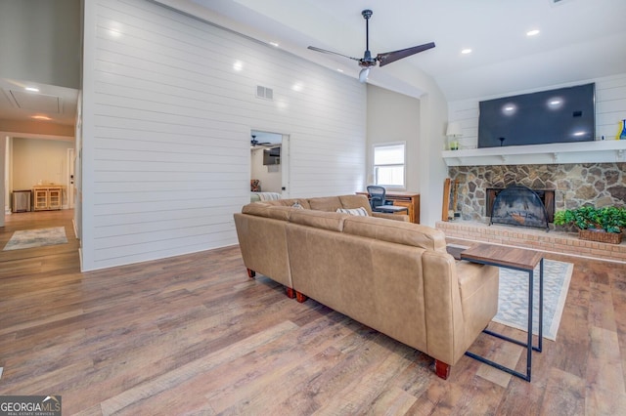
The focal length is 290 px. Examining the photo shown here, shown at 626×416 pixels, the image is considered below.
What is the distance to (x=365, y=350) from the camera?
2.05 meters

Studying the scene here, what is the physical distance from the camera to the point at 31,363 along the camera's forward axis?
188cm

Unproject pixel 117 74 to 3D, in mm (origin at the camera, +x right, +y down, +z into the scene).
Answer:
(-2555, -1748, 3807)

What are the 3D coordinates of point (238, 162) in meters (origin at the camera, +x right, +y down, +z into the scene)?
(-1.32, -0.80, 5.13)

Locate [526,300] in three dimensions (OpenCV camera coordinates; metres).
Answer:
(2.08, 0.90, 2.83)

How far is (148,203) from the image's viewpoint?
13.7ft

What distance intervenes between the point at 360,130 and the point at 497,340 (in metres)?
6.10

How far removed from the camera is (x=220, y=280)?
342 cm

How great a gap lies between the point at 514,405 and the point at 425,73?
18.0 ft

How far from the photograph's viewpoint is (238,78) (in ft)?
16.5

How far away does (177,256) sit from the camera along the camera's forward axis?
14.6 feet

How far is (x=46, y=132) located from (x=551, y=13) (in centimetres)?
1006

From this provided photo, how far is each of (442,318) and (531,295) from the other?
1.72ft

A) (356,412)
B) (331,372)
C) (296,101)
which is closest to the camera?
(356,412)

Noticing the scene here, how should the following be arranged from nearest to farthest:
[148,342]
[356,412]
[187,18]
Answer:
[356,412]
[148,342]
[187,18]

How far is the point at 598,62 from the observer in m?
4.42

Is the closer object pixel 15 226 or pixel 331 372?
pixel 331 372

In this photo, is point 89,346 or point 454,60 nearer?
point 89,346

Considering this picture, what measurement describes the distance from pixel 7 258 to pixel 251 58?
4.82 metres

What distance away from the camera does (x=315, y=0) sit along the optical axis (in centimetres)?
331

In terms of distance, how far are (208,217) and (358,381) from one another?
3815mm

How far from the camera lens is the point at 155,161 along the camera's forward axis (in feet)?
13.8

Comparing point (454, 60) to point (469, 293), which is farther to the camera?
point (454, 60)
